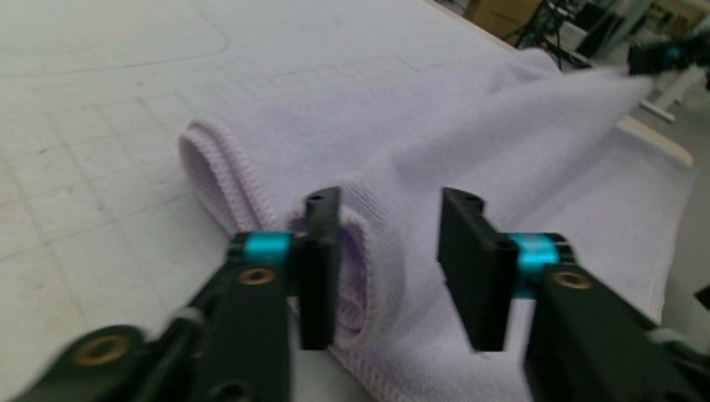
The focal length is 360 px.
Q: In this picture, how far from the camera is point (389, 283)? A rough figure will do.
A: 10 cm, roughly.
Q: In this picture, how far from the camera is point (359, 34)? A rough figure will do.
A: 34 cm, roughly.
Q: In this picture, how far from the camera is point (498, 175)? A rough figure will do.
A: 20 cm, roughly.
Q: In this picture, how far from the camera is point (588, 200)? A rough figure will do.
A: 25 cm, roughly.
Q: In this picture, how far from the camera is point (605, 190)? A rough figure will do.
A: 26 cm, roughly.
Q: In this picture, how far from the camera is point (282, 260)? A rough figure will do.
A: 7 cm, roughly.
